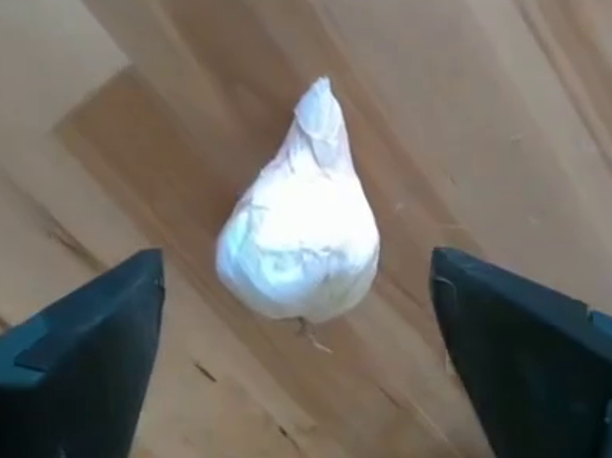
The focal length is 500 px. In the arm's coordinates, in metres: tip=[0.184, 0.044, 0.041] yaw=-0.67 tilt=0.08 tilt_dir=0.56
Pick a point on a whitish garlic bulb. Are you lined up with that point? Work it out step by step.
Whitish garlic bulb: at (299, 239)
Going straight down, the gripper lands at: (301, 242)
Offset right in the picture ≈ 0.000 m
Offset up in the picture ≈ 0.000 m
Picture right, in the arm's axes = (cos(yaw), sin(yaw)) = (cos(-0.67), sin(-0.67)) = (0.784, -0.621)
Picture up, in the arm's axes = (-sin(yaw), cos(yaw)) = (0.621, 0.784)
Move = offset right · picture right + offset up · picture up = 0.000 · (0.784, -0.621) + 0.000 · (0.621, 0.784) = (0.000, 0.000) m
Goal = tip + move = (0.184, 0.044) + (0.000, 0.000) = (0.184, 0.044) m
Distance to move = √(0.000² + 0.000²) = 0.000 m
Lined up (within 0.02 m)? 0.000 < 0.02, so yes
